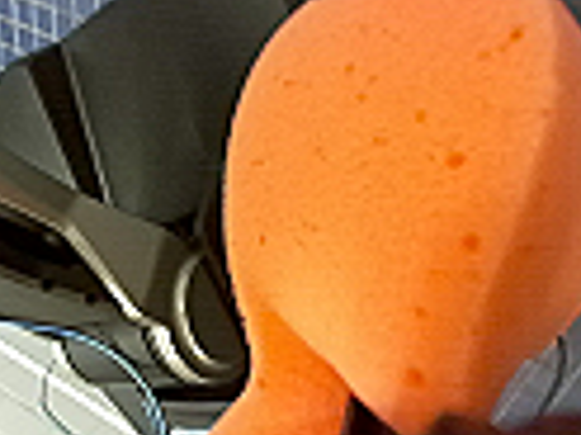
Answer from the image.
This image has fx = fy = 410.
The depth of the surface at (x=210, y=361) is 13 in.
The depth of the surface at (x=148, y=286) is 13 in.
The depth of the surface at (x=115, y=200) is 19 in.
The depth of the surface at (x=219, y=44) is 14 in.
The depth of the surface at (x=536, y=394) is 26 in.
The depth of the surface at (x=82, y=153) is 19 in.
